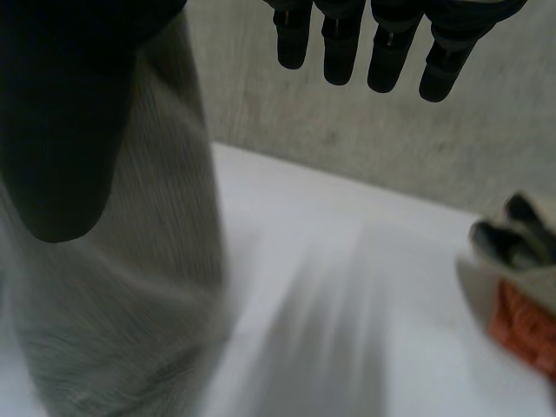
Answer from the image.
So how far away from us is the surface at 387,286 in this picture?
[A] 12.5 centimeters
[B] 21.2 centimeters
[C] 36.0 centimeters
[C] 36.0 centimeters
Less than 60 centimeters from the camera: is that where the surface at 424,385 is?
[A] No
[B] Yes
[B] Yes
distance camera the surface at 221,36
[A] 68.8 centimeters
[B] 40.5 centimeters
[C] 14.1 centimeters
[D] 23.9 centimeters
[A] 68.8 centimeters
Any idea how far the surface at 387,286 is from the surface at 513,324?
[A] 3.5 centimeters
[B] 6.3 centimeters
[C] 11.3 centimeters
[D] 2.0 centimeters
[C] 11.3 centimeters
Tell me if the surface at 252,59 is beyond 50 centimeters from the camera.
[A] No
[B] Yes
[B] Yes
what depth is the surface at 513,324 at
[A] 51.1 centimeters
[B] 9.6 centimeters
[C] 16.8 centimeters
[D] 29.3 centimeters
[D] 29.3 centimeters
